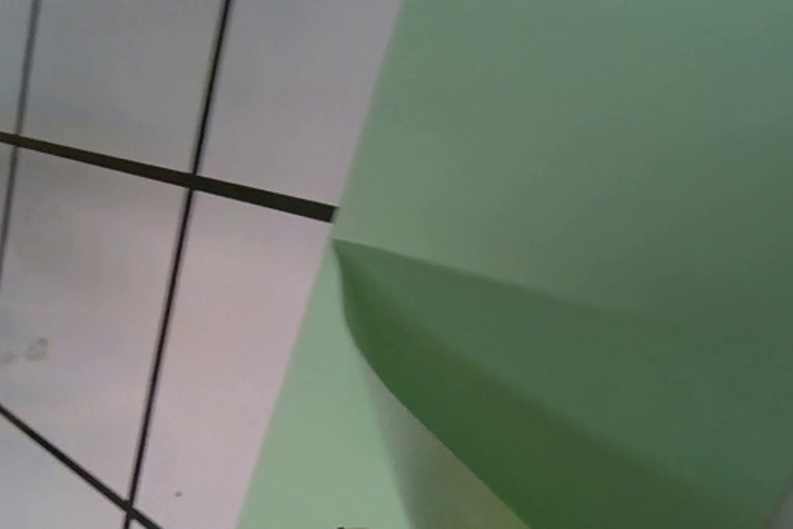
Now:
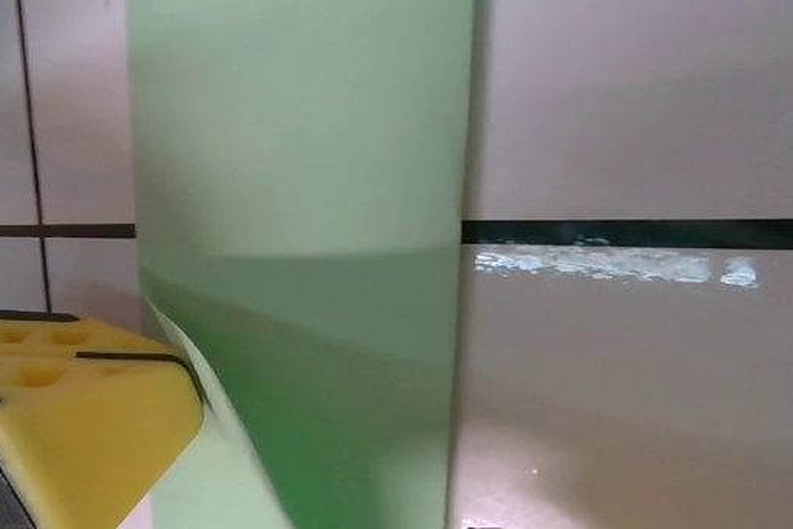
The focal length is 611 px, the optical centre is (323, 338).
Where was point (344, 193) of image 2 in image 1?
[674, 252]
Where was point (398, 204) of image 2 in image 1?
[755, 285]
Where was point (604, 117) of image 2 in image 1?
out of view
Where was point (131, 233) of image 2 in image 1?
[328, 217]
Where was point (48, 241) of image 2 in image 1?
[198, 199]
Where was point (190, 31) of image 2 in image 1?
[495, 11]
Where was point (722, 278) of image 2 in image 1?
out of view
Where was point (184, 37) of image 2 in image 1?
[483, 16]
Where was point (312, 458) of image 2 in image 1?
out of view
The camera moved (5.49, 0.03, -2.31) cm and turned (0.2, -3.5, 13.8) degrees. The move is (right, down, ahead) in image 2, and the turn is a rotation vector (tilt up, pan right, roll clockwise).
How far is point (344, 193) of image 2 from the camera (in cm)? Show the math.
Match in image 1: (674, 252)
Lens distortion: small
With the camera's turn undone = (674, 252) rotated by (-0.2, 3.5, -13.8) degrees = (693, 162)
Disparity in x = 693 − 344 = 349 px
Pixels from centre = 693 − 323 = 370 px
Depth = (focal length × move right − pixels from centre × move ahead) ÷ disparity = (611 × 5.49 − 370 × (-2.31)) ÷ 349 = (3354.39 − (-854.7)) ÷ 349 = 4209.09 ÷ 349 = 12.1 cm
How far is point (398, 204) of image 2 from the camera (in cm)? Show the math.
Match in image 1: (755, 285)
Lens distortion: small
With the camera's turn undone = (755, 285) rotated by (-0.2, 3.5, -13.8) degrees = (786, 174)
Disparity in x = 786 − 398 = 388 px
Pixels from centre = 786 − 323 = 463 px
Depth = (focal length × move right − pixels from centre × move ahead) ÷ disparity = (611 × 5.49 − 463 × (-2.31)) ÷ 388 = (3354.39 − (-1069.53)) ÷ 388 = 4423.92 ÷ 388 = 11.4 cm
